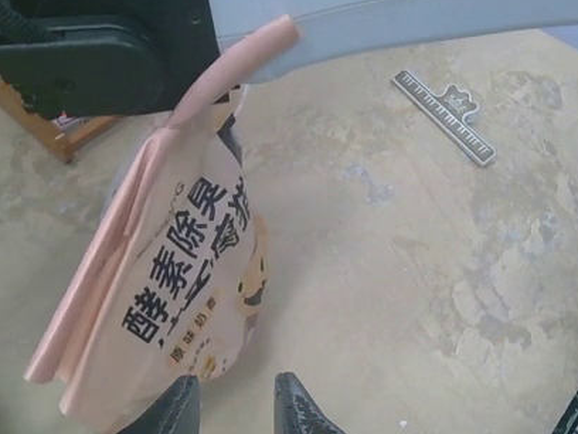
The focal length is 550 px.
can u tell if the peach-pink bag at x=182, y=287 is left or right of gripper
The answer is left.

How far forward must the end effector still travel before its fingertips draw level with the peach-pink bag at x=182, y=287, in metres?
0.120 metres from the fingertips.

